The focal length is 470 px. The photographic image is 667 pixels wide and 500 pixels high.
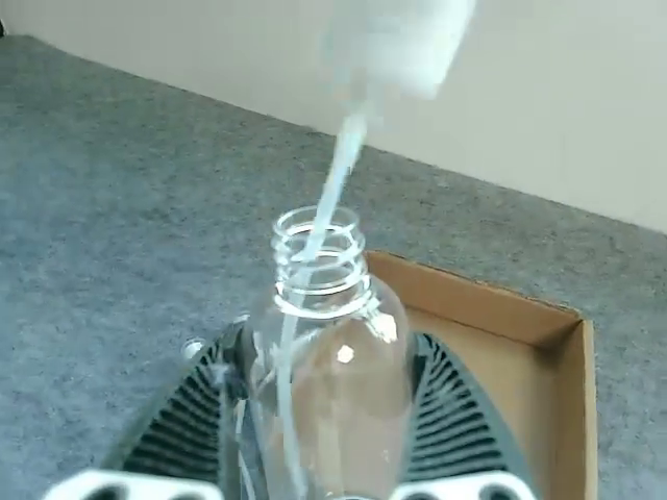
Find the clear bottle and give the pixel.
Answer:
(331, 386)

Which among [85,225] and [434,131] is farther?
[434,131]

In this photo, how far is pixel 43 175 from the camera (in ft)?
1.395

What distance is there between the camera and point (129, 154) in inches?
18.09

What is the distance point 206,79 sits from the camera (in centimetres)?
54.8

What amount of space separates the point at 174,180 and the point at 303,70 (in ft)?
0.583

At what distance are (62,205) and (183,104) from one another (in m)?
0.199

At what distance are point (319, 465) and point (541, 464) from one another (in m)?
0.200

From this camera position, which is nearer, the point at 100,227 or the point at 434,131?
the point at 100,227

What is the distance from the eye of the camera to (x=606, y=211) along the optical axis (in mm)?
447

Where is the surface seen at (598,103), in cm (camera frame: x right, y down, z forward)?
(21.4, -12.4, 39.8)

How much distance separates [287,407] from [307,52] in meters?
0.439

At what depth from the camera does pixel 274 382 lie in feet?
0.356

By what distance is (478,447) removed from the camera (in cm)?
8.5

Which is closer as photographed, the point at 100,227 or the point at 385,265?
the point at 385,265

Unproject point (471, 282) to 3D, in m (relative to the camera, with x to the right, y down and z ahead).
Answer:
(0.084, 0.022, 0.314)

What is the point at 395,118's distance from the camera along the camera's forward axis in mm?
480

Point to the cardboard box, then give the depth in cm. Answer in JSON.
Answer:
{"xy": [490, 314], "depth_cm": 32.1}

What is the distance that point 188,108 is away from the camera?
0.533m
